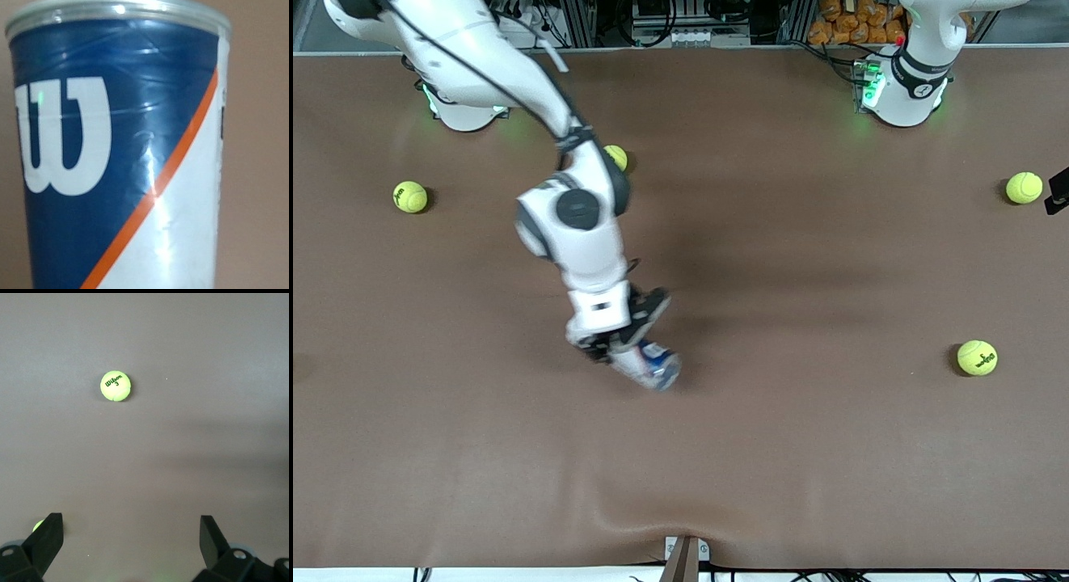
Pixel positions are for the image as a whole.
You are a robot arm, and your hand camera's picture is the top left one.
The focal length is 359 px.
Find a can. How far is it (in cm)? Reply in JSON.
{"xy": [123, 198], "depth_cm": 8.8}
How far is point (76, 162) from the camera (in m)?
0.088
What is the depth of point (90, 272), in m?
0.092
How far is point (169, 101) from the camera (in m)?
0.087
